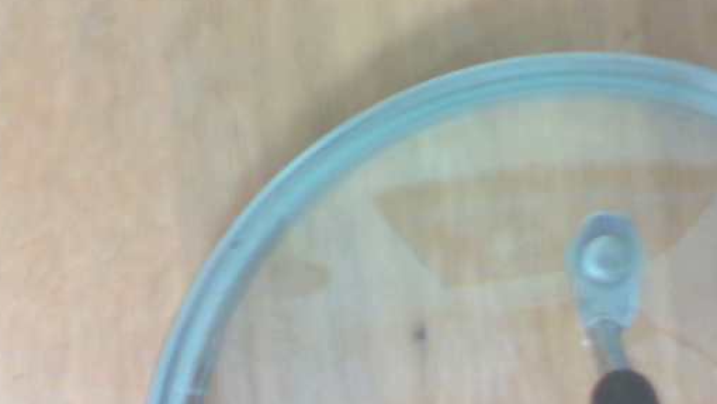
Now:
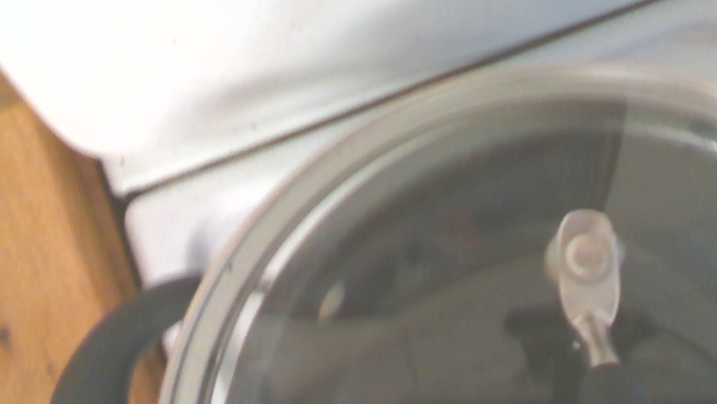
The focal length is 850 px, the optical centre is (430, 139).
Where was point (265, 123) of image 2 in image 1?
out of view
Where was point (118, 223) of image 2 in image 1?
out of view
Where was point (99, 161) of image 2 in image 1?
out of view
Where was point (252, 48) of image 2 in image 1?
out of view
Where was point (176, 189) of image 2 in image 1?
out of view
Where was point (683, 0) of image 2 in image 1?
out of view
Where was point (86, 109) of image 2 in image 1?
out of view
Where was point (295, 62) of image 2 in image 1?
out of view
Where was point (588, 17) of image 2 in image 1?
out of view
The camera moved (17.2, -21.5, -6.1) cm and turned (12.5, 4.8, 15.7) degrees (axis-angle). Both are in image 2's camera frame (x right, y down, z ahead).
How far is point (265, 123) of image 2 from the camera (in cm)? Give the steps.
In image 1: out of view, so can't triangulate
Depth by eye ≈ 29.5 cm
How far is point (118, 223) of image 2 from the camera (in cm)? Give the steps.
In image 1: out of view, so can't triangulate
Depth by eye ≈ 30.0 cm
